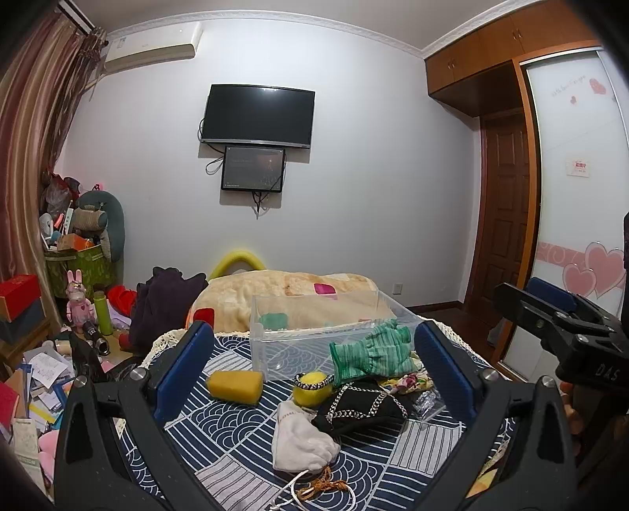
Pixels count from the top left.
Q1. I'd like to know the distance between the point at (330, 291) and the yellow ball located at (310, 397). Use a full sentence.
A1. The distance of the point at (330, 291) from the yellow ball located at (310, 397) is about 0.678 m.

Q2. how far away is the dark TV located at (258, 116) from the camera in this shot
Use a full sentence.
A2. The range from the camera to the dark TV located at (258, 116) is 1.351 m.

Q3. Does this frame include the yellow sponge? (Y/N)
A3. Y.

